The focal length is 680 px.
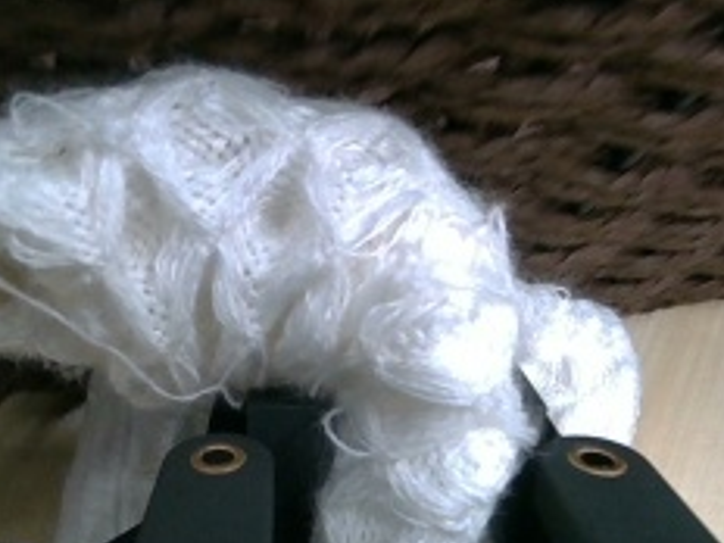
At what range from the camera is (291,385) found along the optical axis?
77 mm

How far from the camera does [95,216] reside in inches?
2.48

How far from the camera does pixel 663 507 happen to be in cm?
6.6

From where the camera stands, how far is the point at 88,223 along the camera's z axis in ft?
0.206

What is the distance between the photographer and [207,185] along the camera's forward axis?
2.56 inches

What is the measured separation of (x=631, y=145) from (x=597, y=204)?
0.015m

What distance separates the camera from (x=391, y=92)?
7.2 centimetres

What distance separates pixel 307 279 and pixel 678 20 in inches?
2.35

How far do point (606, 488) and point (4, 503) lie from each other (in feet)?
0.356

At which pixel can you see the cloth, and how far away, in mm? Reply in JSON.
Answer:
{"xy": [238, 244], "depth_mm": 67}

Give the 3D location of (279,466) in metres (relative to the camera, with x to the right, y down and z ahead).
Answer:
(-0.010, 0.023, 0.079)

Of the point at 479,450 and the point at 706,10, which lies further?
the point at 706,10

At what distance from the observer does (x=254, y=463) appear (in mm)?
69

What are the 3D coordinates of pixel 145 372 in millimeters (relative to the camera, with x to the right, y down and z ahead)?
(-25, 12, 75)

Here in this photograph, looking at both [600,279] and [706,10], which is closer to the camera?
[706,10]

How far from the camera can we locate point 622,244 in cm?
13.5

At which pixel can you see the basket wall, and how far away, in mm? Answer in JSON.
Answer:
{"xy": [660, 120], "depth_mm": 108}

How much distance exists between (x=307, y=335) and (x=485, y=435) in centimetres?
2.1
